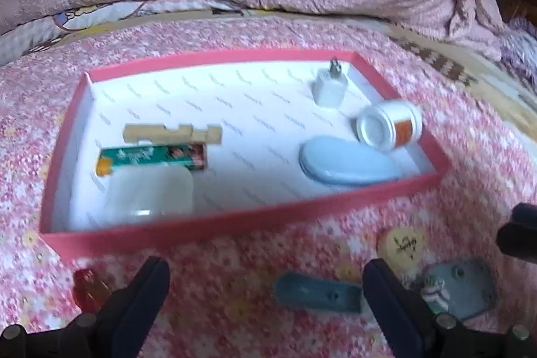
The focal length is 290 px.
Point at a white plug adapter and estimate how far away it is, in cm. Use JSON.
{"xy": [330, 88], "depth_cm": 24.2}
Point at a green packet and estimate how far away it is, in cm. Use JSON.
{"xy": [151, 156], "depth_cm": 18.5}
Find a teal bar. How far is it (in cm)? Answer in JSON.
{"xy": [318, 294], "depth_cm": 13.7}
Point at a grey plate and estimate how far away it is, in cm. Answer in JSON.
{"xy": [461, 290], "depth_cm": 15.4}
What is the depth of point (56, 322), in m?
0.120
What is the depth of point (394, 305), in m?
0.082
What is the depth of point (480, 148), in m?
0.252
